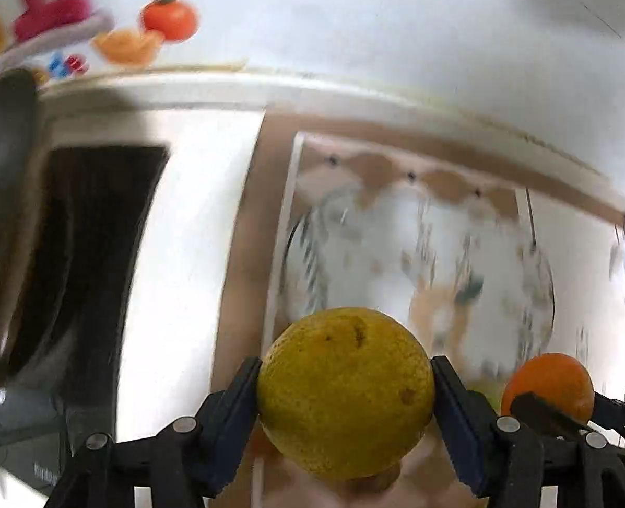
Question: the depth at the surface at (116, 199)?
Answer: About 278 millimetres

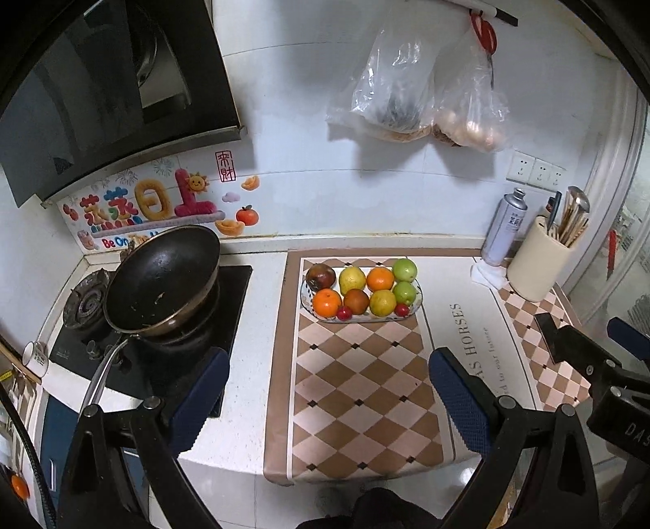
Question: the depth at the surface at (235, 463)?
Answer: About 311 millimetres

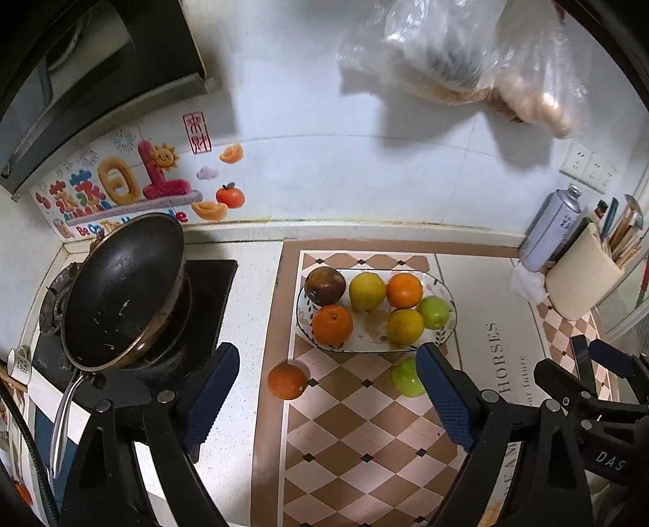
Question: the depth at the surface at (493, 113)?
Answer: About 279 millimetres

